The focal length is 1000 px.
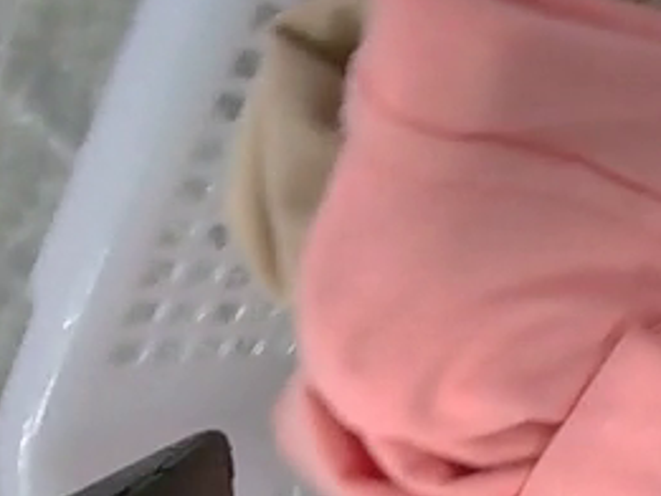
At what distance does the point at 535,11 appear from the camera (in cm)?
16.0

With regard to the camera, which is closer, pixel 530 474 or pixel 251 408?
pixel 530 474

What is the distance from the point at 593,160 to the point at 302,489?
0.459ft

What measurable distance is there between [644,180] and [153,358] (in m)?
0.125

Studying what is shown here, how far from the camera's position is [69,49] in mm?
351

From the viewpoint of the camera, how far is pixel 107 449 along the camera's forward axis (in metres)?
0.244

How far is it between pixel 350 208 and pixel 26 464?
0.103m

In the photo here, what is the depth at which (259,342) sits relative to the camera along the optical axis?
269 millimetres

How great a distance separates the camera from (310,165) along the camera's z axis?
0.192 metres

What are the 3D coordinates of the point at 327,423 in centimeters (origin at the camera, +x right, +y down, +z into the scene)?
(0.0, 3.9, 22.5)

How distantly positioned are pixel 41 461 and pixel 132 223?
61mm

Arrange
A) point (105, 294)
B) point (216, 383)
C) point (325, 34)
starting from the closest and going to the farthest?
point (325, 34) < point (105, 294) < point (216, 383)

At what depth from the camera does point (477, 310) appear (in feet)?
0.618

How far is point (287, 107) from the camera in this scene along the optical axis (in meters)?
0.191

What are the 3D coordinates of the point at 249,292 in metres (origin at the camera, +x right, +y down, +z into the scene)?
(-0.019, 0.011, 0.254)

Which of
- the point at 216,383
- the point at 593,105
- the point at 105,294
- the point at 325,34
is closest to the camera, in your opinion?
the point at 593,105

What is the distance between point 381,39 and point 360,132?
0.017 metres

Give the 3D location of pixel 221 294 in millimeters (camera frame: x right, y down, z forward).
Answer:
(-25, 11, 247)

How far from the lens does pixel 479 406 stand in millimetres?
199

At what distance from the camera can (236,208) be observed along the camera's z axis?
0.215m

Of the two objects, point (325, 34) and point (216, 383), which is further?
point (216, 383)

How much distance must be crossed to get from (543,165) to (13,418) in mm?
135

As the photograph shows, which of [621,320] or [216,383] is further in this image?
[216,383]
